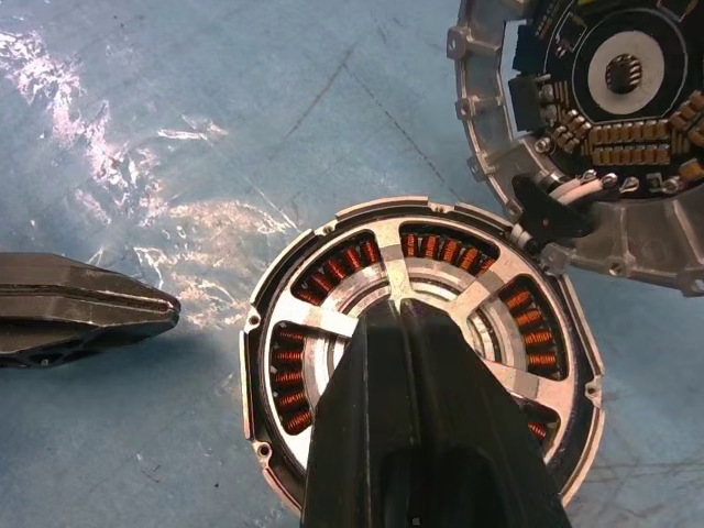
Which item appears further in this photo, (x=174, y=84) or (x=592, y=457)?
(x=174, y=84)

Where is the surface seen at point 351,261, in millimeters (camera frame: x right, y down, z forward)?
(1, -1, 132)

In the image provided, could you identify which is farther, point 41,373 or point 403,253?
point 41,373

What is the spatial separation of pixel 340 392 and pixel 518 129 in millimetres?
88

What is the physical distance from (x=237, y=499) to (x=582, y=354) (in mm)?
111

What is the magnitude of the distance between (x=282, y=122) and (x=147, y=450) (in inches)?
5.54

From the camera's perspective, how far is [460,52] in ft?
0.387

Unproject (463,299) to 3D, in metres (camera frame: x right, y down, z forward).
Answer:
(0.033, 0.010, 0.123)

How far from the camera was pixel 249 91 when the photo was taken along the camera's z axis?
0.667ft

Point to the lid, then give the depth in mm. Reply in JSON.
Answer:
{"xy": [598, 122], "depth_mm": 99}

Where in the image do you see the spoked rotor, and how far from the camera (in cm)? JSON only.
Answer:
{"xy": [413, 286], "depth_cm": 12.9}

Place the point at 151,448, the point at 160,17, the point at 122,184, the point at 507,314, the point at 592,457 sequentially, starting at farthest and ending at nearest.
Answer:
the point at 160,17 > the point at 122,184 > the point at 151,448 > the point at 507,314 > the point at 592,457

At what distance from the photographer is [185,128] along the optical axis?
0.198 m

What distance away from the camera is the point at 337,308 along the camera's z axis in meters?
0.128

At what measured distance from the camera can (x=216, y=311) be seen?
162 millimetres

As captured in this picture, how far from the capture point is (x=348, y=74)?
202 millimetres

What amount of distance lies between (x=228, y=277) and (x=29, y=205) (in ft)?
0.316

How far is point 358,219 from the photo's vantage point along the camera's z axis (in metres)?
0.133

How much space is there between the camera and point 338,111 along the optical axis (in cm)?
19.4
